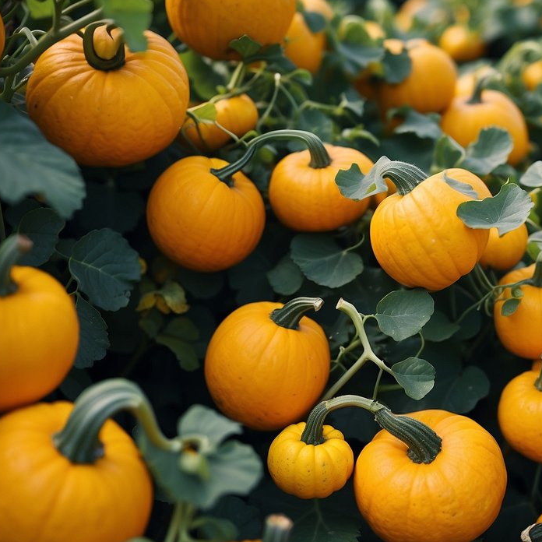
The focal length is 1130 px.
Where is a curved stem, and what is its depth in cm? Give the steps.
Pixel: (100, 412)
Edges: (53, 436), (150, 407)
Apparent span = √((150 − 53)² + (436 − 407)²) = 101 px
Physical span ≈ 8.9 cm
Depth = focal length × physical span ÷ apparent span = 1130 × 8.9 ÷ 101 = 99.6 cm
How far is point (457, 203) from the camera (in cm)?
122.3
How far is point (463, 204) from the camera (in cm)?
119.7
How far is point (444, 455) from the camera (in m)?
1.185
